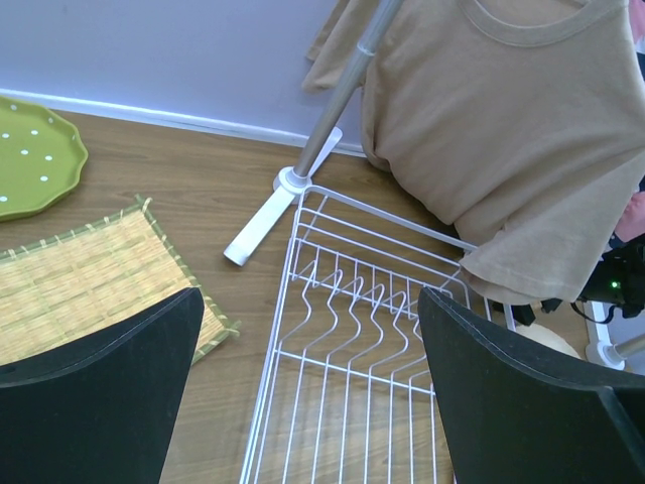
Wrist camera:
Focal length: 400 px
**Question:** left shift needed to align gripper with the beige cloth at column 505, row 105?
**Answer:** no

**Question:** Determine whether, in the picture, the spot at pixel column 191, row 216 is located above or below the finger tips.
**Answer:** above

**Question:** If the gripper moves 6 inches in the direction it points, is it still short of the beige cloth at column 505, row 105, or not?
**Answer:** yes

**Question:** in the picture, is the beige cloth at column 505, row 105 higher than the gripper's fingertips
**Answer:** yes

